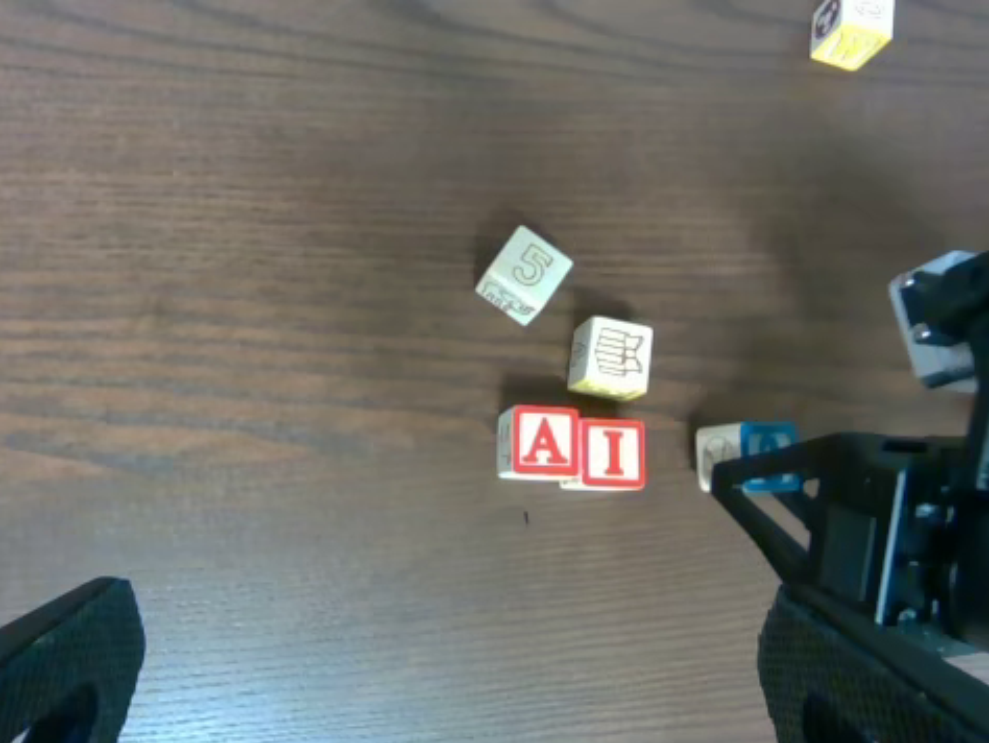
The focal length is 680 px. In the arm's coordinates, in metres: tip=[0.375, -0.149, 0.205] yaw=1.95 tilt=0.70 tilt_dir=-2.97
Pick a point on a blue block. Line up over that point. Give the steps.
Blue block: pixel (766, 430)
Where the gripper would land: (359, 558)
Gap right in the image ≈ 0.176 m
Gap up in the image ≈ 0.057 m
Image right, in the arm's axes = (cos(yaw), sin(yaw)) = (cos(1.95), sin(1.95)) = (-0.370, 0.929)
Image up, in the arm's axes = (-sin(yaw), cos(yaw)) = (-0.929, -0.370)
Move = gap right × image right + gap up × image up = 0.176 × (-0.370, 0.929) + 0.057 × (-0.929, -0.370) = (-0.118, 0.142) m
Goal = tip + move = (0.375, -0.149) + (-0.118, 0.142) = (0.257, -0.007) m
Distance to move = √((-0.118)² + 0.142²) = 0.185 m
Lined up already (within 0.02 m)? 0.185 ≥ 0.02, so no
